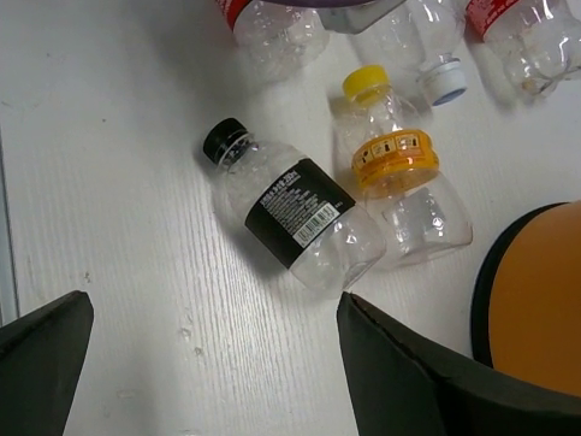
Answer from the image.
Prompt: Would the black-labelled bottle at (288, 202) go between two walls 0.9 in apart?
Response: No.

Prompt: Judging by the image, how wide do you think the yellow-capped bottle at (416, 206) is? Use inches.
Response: Close to 2.1 in.

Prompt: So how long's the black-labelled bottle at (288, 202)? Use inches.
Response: It's about 5.3 in long.

